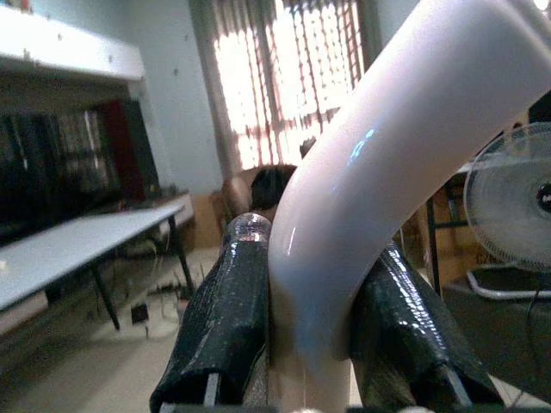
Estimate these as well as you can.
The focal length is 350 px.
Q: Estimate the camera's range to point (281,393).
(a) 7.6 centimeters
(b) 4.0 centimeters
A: (a) 7.6 centimeters
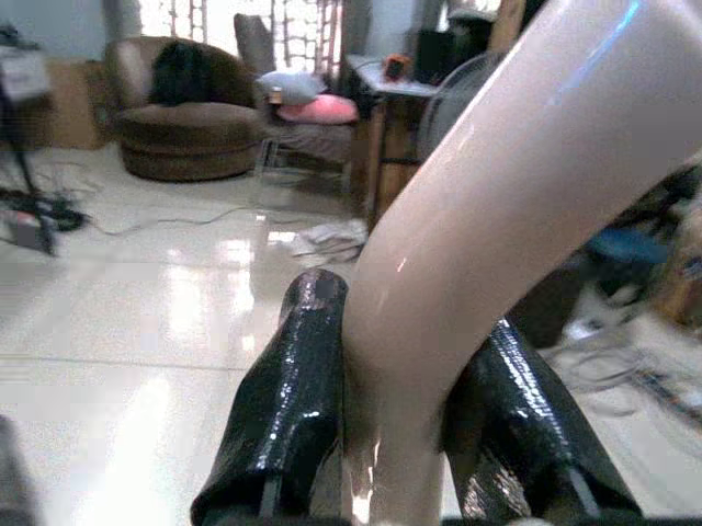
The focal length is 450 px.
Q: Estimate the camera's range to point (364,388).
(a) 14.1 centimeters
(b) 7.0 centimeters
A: (b) 7.0 centimeters
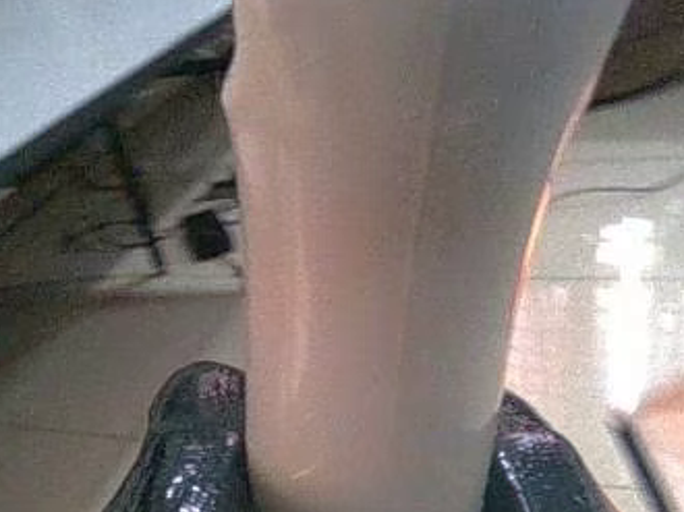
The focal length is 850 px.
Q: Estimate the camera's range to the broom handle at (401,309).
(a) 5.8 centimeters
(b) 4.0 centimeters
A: (a) 5.8 centimeters
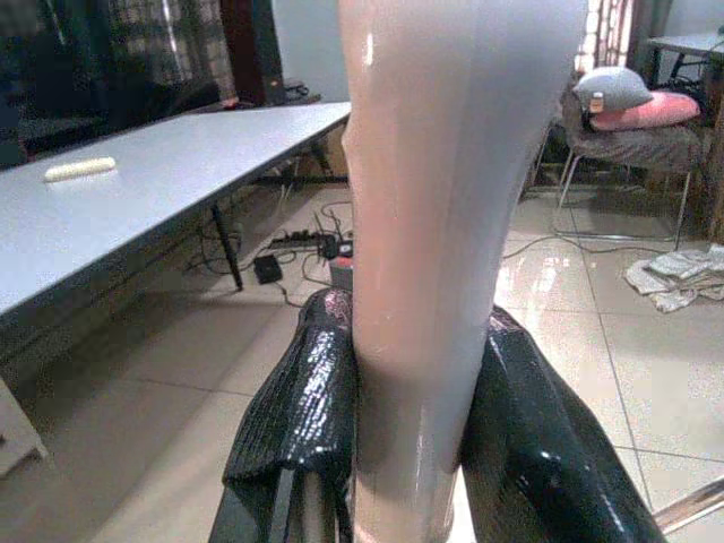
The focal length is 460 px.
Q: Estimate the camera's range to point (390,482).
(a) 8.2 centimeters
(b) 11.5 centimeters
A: (a) 8.2 centimeters
